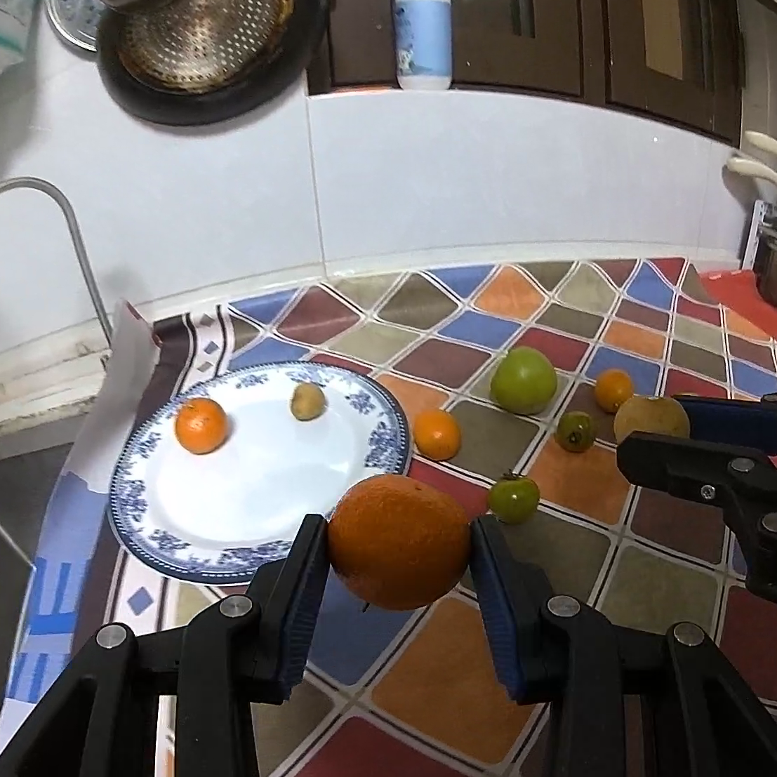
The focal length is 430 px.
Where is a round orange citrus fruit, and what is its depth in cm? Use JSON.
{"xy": [397, 533], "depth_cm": 10.4}
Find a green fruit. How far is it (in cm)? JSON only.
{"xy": [522, 384], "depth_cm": 29.8}
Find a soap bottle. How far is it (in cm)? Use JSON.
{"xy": [417, 60], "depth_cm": 34.1}
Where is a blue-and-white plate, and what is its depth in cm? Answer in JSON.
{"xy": [210, 516], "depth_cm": 25.2}
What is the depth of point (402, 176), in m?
0.41
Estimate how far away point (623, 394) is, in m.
0.30
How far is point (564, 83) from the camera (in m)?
0.42
